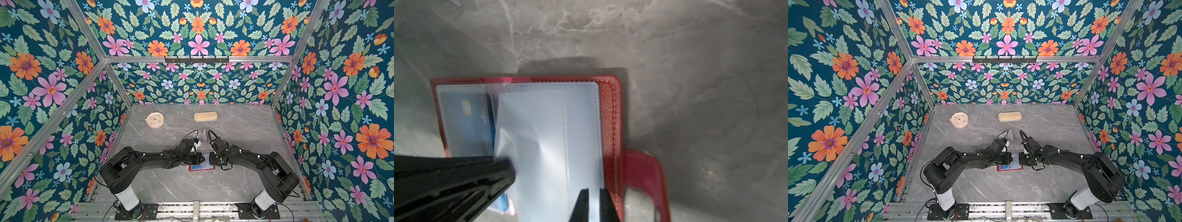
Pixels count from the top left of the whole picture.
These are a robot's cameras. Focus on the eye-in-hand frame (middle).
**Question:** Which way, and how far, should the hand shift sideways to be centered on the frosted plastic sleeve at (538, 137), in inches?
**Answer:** left: 1.3

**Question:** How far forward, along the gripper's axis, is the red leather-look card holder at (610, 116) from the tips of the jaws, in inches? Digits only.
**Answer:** 0.8

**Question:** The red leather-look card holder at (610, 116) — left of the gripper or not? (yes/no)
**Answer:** No

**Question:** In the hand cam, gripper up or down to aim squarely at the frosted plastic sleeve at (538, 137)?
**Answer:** up

